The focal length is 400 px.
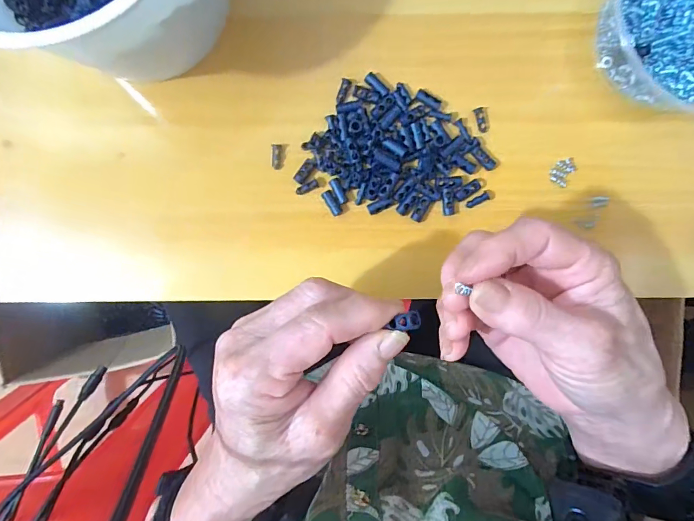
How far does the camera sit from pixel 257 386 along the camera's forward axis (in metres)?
0.162

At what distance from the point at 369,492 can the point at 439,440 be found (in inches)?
3.29

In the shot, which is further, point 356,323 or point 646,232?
point 646,232

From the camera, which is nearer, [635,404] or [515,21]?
[635,404]

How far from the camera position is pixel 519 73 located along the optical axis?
0.978 ft

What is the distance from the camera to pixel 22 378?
60.7 centimetres

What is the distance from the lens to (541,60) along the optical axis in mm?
292

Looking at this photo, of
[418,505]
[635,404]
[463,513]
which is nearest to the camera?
[635,404]

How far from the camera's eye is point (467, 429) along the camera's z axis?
0.316 metres

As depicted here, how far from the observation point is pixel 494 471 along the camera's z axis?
0.293 meters

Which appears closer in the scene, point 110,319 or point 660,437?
point 660,437

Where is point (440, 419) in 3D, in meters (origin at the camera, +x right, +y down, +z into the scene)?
(0.075, 0.127, 0.322)

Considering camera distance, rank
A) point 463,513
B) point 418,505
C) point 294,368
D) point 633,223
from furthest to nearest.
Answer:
point 633,223 → point 418,505 → point 463,513 → point 294,368

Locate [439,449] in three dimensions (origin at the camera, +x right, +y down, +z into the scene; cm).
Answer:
(7.0, 14.2, 30.4)

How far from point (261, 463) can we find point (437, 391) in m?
0.206

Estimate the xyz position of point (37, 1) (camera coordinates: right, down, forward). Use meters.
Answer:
(-0.170, -0.143, 0.222)

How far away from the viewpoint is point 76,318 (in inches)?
27.03

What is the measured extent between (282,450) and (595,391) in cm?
14.2

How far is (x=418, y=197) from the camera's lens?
281 mm

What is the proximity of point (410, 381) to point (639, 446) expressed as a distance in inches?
6.89

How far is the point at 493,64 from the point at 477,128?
6.0 cm

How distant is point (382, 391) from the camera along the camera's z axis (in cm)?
35.7

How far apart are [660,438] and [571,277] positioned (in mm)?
99
